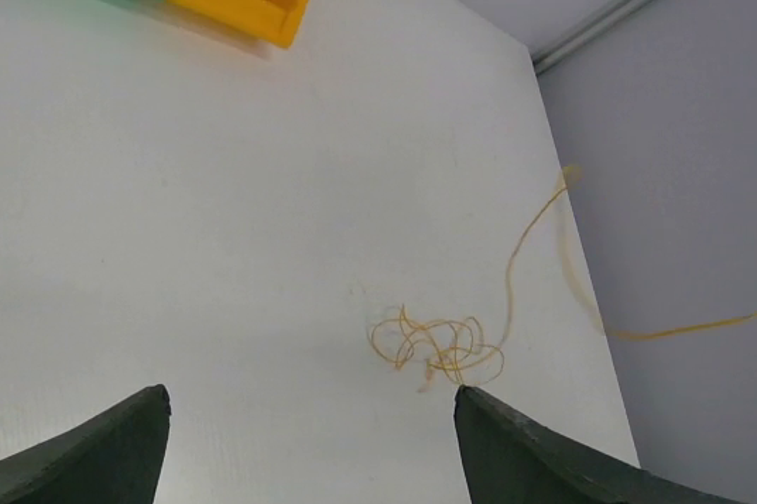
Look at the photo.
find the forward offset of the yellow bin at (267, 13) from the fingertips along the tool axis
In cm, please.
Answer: 41.8 cm along the approach axis.
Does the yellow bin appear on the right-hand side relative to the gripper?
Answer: no
